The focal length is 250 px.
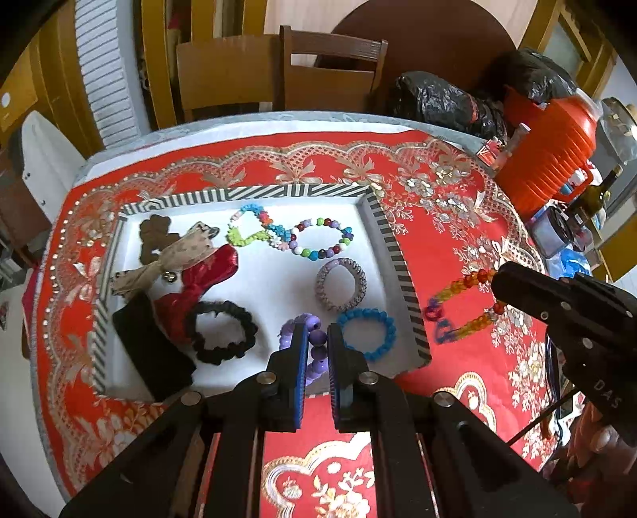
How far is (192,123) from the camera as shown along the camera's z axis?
15.31 inches

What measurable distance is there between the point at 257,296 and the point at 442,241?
0.890 ft

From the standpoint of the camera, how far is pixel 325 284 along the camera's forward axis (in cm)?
26.5

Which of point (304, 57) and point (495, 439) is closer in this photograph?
point (495, 439)

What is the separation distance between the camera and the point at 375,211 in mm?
297

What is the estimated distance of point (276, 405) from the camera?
70 mm

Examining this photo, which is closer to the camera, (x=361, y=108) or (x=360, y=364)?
(x=360, y=364)

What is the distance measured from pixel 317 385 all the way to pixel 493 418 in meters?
0.244

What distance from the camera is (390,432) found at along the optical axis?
0.053 metres

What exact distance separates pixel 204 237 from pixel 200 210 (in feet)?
0.240

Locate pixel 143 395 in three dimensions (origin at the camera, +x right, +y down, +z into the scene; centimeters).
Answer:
(-17.4, 12.8, 17.2)

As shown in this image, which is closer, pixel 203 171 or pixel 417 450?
pixel 417 450

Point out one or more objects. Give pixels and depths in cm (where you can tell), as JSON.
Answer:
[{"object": "purple bracelet", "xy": [314, 339]}, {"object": "matt black scrunchie", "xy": [221, 332], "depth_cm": 22.1}, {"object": "white tray", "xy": [382, 222], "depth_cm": 28.6}, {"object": "shiny red bow", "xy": [207, 274], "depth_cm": 22.1}]

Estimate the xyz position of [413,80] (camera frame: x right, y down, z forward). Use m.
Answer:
(0.305, -0.606, 0.577)

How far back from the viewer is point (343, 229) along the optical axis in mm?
302

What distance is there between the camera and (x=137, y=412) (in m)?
0.163

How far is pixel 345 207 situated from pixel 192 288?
0.217 m

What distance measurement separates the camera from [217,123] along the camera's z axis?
391 mm
